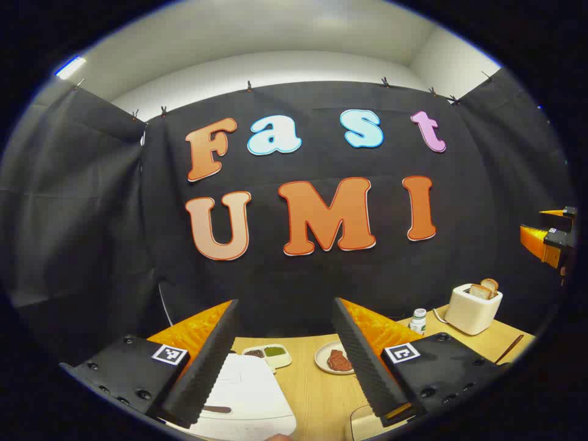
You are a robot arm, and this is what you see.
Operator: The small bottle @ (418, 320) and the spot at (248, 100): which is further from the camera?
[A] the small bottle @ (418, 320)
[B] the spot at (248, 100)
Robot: [B] the spot at (248, 100)
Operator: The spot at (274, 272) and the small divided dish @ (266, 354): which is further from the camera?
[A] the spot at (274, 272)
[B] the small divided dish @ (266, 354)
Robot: [A] the spot at (274, 272)
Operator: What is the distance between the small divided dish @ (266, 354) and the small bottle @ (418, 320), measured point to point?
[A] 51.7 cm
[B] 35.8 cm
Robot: [A] 51.7 cm
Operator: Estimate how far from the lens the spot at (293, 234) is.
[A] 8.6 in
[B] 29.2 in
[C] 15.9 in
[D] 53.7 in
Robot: [B] 29.2 in
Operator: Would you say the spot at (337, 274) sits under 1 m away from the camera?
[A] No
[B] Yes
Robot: [B] Yes
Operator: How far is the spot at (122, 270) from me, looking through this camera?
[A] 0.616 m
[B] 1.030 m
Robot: [A] 0.616 m
